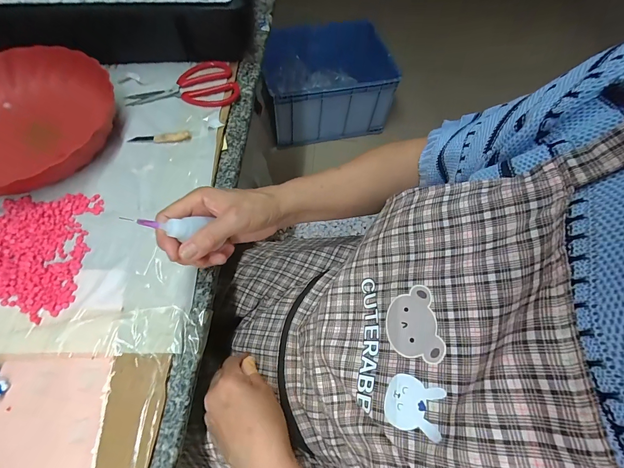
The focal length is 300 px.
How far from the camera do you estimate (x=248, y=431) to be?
27.1 cm

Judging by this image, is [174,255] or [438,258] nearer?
[438,258]

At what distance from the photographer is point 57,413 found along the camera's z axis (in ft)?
0.92

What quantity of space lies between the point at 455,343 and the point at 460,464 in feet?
0.21

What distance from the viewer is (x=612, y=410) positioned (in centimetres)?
14.0

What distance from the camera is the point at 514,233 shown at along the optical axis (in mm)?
196

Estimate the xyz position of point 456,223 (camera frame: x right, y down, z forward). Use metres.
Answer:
(0.106, -0.007, 0.221)

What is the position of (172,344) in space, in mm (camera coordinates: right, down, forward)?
(-145, 115, 311)

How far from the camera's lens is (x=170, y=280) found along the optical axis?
0.34 metres

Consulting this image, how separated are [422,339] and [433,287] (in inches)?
1.44

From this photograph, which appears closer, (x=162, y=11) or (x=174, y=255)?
(x=174, y=255)

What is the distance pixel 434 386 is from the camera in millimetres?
192

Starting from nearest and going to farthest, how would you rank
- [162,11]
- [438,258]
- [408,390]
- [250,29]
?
[408,390]
[438,258]
[162,11]
[250,29]

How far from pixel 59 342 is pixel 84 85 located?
378 mm

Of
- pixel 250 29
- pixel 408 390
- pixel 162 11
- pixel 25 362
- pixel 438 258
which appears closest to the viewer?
pixel 408 390

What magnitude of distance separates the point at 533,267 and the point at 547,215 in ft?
0.11

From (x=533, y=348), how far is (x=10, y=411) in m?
0.43

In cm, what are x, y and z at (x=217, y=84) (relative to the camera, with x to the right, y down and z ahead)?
(-15.4, -24.3, 48.7)

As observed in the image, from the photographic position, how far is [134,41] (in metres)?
0.48

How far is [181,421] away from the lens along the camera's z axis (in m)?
0.29

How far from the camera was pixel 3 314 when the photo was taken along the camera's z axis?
1.043 ft

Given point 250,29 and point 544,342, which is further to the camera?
point 250,29

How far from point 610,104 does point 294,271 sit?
35.2 cm
